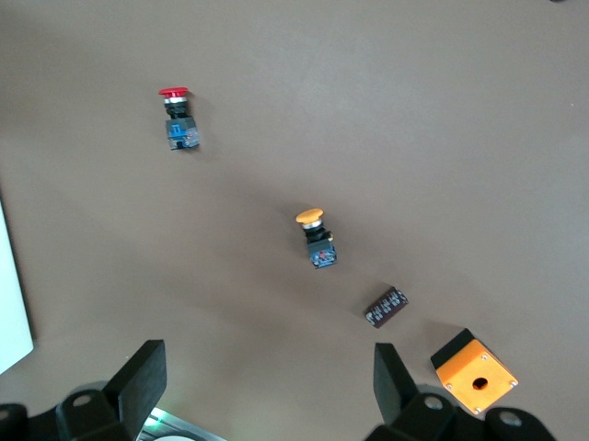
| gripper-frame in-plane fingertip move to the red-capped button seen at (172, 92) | 5.7 inches to the left, 7.5 inches up |
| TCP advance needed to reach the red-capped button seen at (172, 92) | 12.4 inches |
